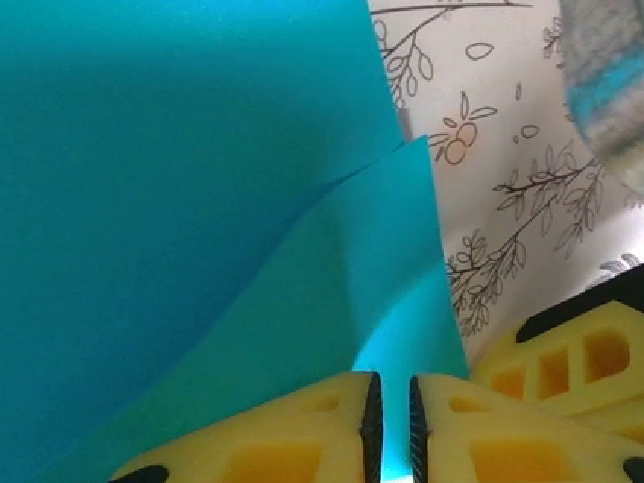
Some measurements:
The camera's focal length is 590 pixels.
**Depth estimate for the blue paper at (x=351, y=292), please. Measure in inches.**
4.0

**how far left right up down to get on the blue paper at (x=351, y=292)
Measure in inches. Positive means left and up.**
[0.3, 0.4]

